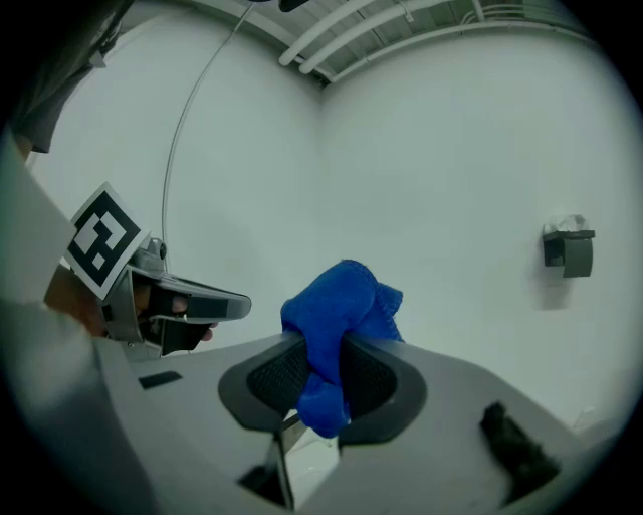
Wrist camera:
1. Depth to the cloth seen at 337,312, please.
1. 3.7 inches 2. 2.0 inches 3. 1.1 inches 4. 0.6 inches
1
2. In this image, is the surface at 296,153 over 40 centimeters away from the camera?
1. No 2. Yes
2
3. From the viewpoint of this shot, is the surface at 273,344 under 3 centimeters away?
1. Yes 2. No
2
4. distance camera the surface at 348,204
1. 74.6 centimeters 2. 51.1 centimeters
1
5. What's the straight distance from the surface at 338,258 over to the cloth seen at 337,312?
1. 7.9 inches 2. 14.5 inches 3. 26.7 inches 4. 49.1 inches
3
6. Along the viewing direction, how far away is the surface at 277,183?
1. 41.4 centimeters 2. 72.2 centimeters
2
